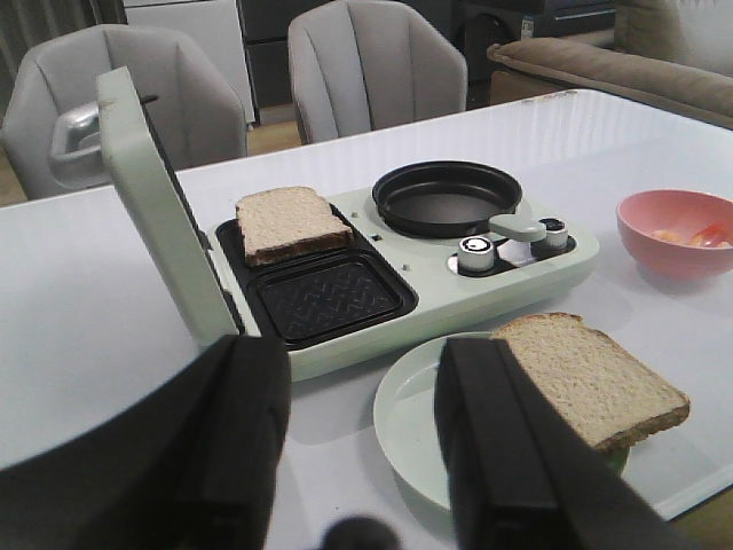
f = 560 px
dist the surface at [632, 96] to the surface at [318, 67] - 878mm.
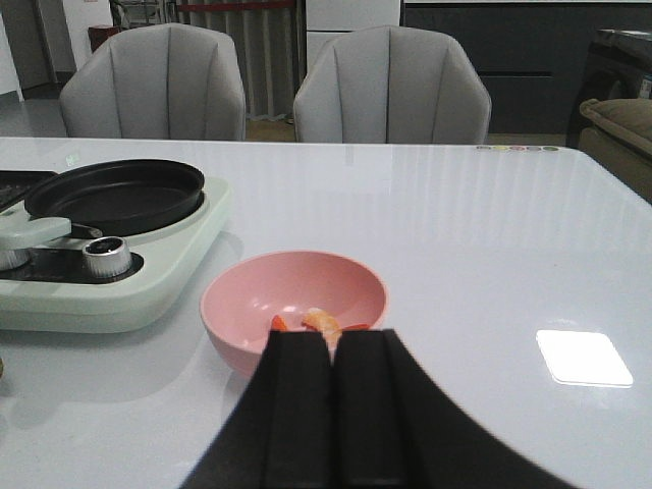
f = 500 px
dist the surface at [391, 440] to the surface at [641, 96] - 1827mm.
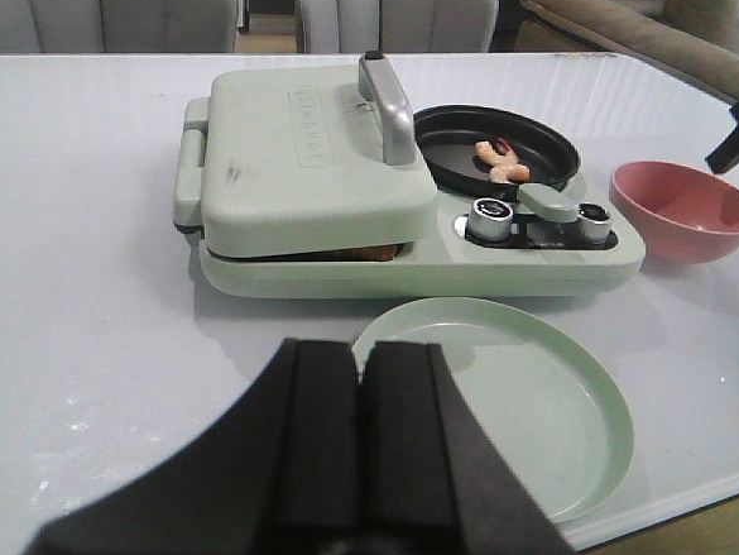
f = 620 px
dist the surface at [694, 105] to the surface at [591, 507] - 819mm.
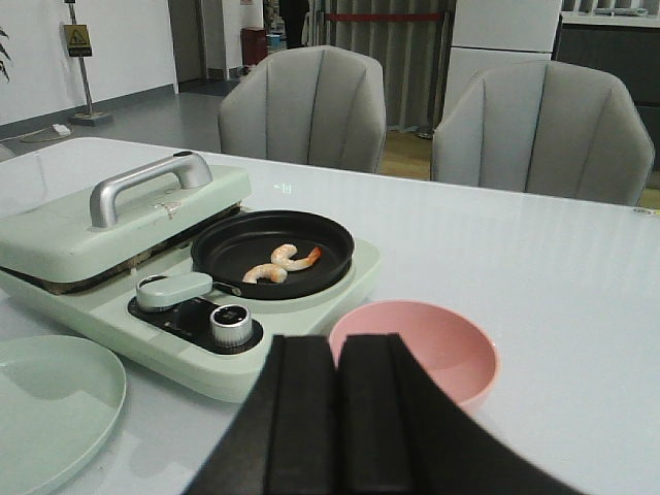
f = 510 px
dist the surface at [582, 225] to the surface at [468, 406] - 518mm.
